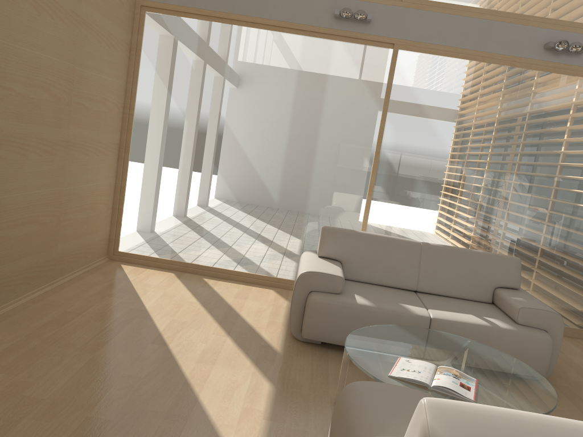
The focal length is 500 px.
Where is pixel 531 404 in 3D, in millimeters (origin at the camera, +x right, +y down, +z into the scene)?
(1229, 955, 2586)

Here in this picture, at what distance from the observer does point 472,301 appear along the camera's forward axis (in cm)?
431

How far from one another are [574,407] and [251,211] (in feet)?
10.8

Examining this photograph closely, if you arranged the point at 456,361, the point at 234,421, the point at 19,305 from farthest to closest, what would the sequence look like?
1. the point at 19,305
2. the point at 456,361
3. the point at 234,421

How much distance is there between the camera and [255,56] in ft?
16.8

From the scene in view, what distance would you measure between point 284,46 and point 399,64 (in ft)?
3.83

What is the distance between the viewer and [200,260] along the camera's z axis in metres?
5.40

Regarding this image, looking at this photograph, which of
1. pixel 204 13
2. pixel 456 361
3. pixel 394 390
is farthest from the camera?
pixel 204 13

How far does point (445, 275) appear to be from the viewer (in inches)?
171

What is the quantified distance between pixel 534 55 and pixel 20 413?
5.13m

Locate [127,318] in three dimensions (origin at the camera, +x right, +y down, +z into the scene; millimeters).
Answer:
(-1253, 765, 3864)

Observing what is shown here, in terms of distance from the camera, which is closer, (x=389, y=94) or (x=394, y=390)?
(x=394, y=390)

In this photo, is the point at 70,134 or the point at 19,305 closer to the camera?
the point at 19,305

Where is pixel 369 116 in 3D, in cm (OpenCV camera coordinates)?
(79, -104, 512)

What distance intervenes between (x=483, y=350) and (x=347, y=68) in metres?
3.04

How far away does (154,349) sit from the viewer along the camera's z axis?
3400mm

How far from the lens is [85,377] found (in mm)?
2883

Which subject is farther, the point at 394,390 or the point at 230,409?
the point at 230,409

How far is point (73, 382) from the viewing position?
2.81m

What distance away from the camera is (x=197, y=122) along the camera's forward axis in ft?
17.1

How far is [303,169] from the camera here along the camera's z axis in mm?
5224

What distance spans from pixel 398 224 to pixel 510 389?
263 centimetres

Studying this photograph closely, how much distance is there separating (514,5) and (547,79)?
2.56 ft
